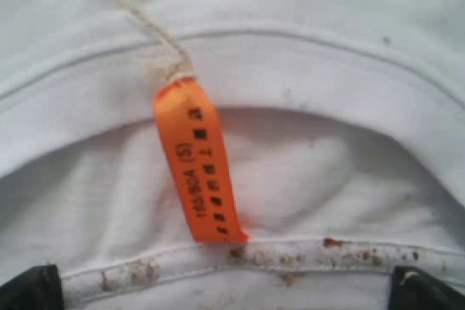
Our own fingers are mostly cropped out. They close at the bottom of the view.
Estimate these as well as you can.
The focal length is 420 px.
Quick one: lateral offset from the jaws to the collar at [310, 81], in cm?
2.1 centimeters right, more or less.
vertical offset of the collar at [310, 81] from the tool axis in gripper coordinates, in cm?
Move 5.9 centimeters up.
